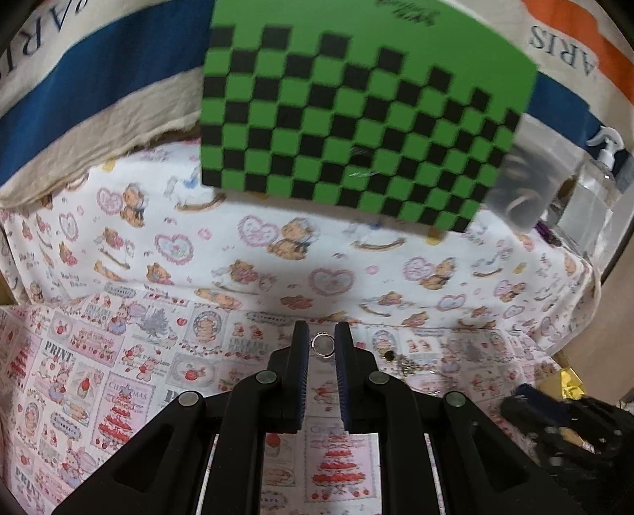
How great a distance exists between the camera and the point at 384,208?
14.2 cm

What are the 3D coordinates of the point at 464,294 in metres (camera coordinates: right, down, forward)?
(0.152, 0.037, 0.227)

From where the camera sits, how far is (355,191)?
135mm

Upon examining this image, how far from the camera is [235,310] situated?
23.2cm

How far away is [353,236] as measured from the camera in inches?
7.07

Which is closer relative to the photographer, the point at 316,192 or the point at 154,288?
the point at 316,192

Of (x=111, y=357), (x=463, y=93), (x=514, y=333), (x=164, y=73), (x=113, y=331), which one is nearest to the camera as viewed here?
(x=463, y=93)

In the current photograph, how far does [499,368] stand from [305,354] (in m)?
0.282

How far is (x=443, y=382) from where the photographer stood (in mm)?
210

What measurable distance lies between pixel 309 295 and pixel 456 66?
197 mm

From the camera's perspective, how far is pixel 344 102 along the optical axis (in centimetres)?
10.2

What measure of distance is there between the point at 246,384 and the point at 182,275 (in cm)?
16.2

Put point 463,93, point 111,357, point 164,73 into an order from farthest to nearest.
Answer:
1. point 111,357
2. point 164,73
3. point 463,93

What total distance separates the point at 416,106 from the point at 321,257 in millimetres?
124

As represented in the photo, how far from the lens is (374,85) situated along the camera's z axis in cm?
9.5

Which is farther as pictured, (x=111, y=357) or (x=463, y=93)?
(x=111, y=357)

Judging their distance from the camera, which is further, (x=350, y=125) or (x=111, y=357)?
(x=111, y=357)

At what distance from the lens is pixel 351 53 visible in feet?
0.279

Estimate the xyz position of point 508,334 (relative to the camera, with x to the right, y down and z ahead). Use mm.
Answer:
(272, 108, 272)

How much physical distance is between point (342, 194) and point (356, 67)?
6.9 cm

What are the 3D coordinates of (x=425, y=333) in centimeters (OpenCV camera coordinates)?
(12.1, 8.4, 25.4)

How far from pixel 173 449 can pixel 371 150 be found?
5.59 inches

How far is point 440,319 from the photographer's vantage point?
254 millimetres
